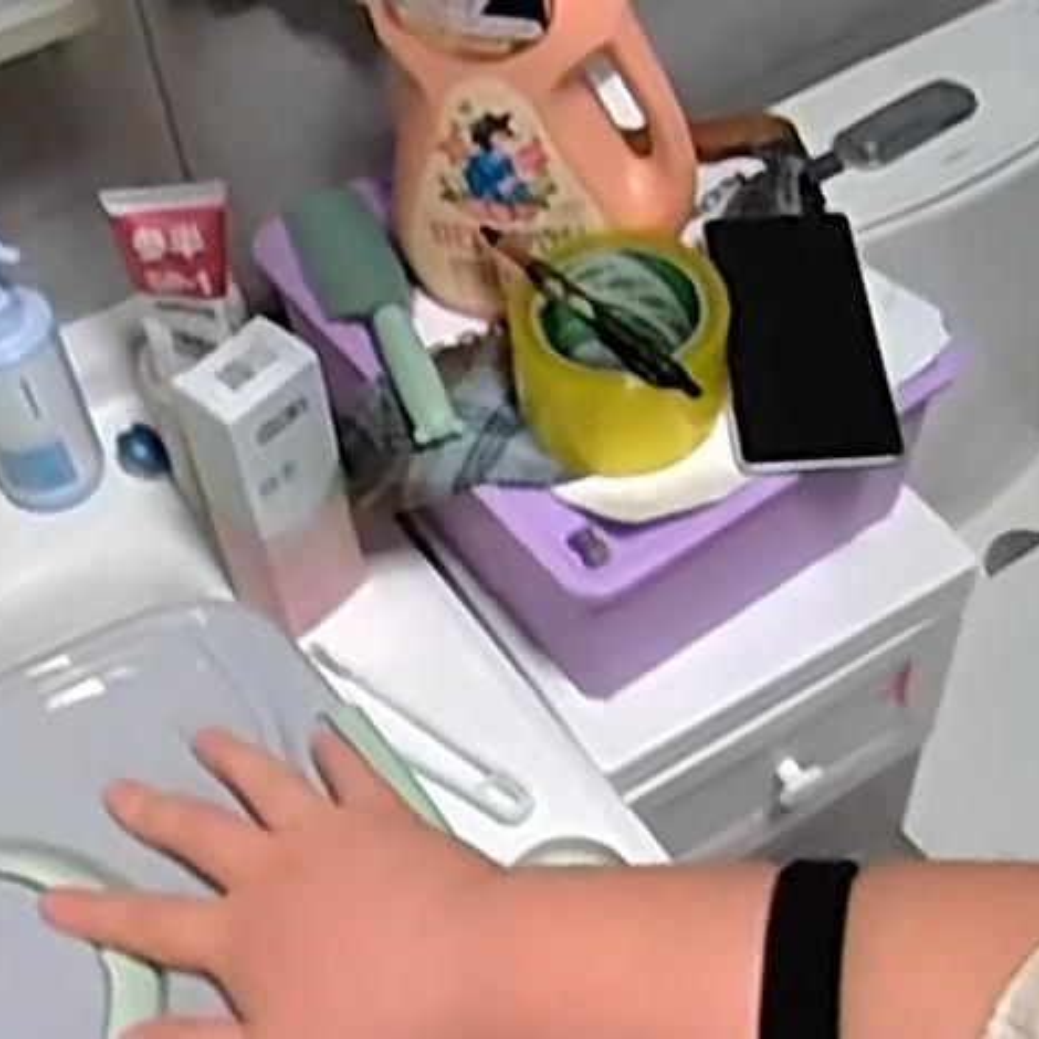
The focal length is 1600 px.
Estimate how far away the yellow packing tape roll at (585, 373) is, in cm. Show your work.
Opposite edges: (617, 231), (617, 477)
Real span across the view: about 11.4 cm
Span in pixels = 477 - 231 = 246 px
Depth = focal length * real span / span in pixels = 1600 * 11.4 / 246 = 74.1 cm
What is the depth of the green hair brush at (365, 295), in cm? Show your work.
Opposite edges: (316, 191), (442, 443)
Real span across the view: about 14.2 cm
Span in pixels = sqrt((442 - 316)^2 + (443 - 191)^2) = 282 px
Depth = focal length * real span / span in pixels = 1600 * 14.2 / 282 = 80.6 cm
